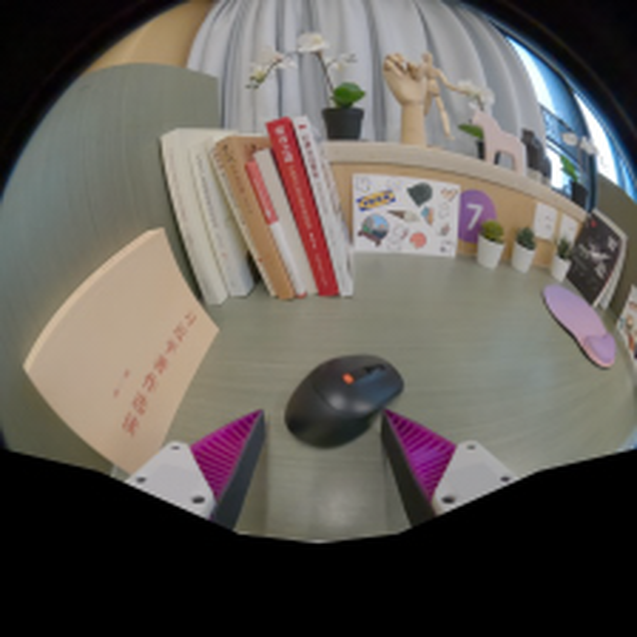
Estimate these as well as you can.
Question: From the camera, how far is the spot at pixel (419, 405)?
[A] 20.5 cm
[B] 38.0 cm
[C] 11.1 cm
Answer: [A]

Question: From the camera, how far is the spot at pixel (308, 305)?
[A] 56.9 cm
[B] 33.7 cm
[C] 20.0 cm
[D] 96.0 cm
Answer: [B]

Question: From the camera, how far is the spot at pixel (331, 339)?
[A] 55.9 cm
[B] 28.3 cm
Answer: [B]

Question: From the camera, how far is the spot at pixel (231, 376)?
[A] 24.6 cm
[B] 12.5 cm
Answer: [A]

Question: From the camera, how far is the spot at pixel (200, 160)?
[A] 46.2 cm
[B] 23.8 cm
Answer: [B]

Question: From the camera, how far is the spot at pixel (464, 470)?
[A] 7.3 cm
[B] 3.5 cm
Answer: [A]

